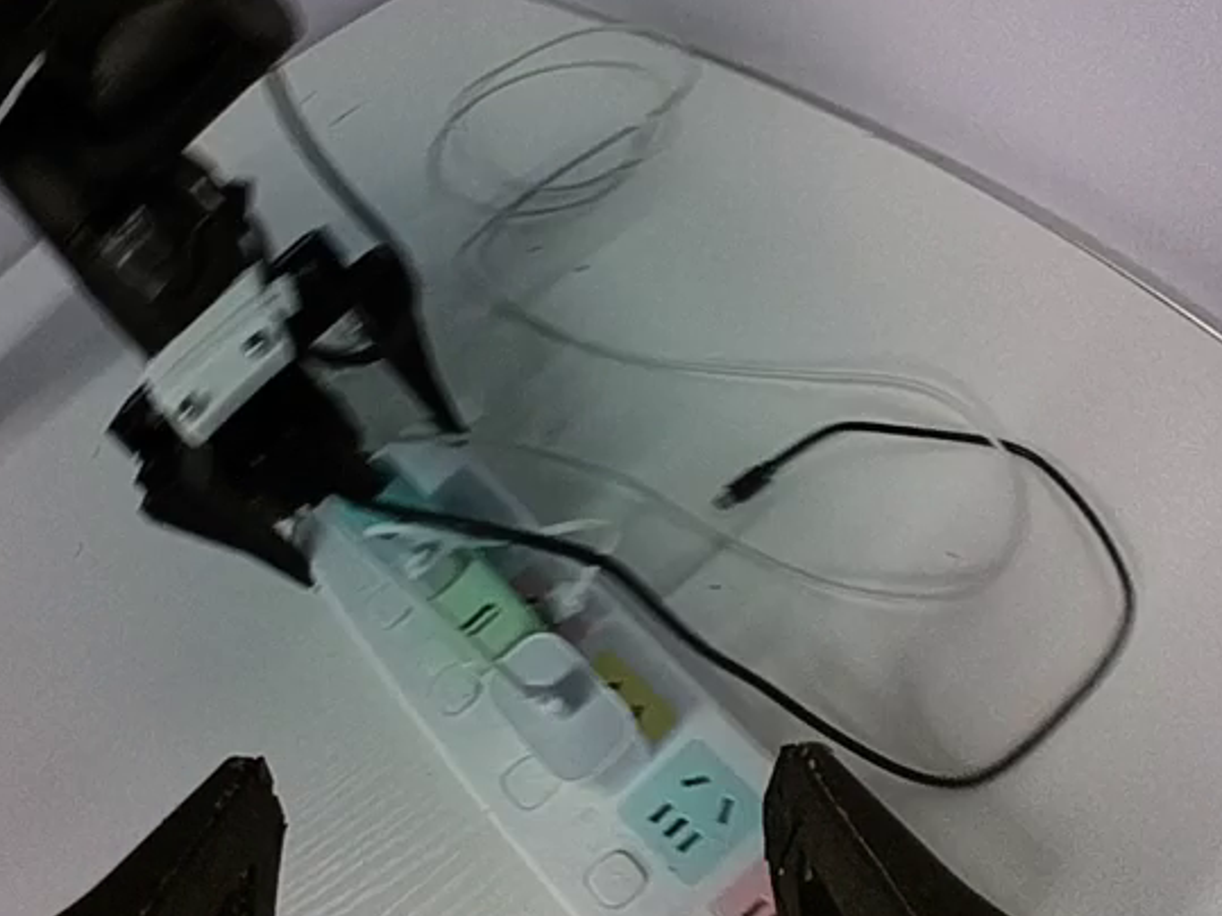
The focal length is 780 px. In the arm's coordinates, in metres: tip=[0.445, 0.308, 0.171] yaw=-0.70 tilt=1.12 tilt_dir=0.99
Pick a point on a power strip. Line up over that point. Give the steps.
Power strip: at (638, 828)
Going straight down, the gripper lands at: (643, 854)
Offset right in the picture ≈ -0.001 m
Offset up in the picture ≈ 0.008 m
Picture right, in the arm's axes = (cos(yaw), sin(yaw)) = (cos(-0.70), sin(-0.70)) = (0.765, -0.644)
Picture up, in the arm's axes = (-sin(yaw), cos(yaw)) = (0.644, 0.765)
Move = offset right · picture right + offset up · picture up = -0.001 · (0.765, -0.644) + 0.008 · (0.644, 0.765) = (0.004, 0.007) m
New position = tip + move = (0.445, 0.308) + (0.004, 0.007) = (0.449, 0.315) m
Length of the move = √(0.004² + 0.007²) = 0.008 m
Already lined up (within 0.02 m)? 0.008 < 0.02, so yes
